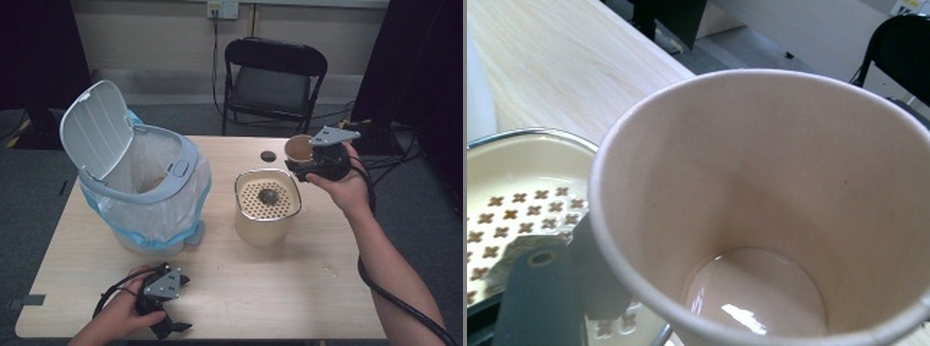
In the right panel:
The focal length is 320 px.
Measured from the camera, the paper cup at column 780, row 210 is 14.6 cm away.
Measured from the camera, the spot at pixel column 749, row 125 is 11.3 cm away.
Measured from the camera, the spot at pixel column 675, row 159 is 10.5 cm away.
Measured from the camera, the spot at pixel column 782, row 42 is 152.5 cm away.
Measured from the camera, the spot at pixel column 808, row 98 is 9.6 cm away.
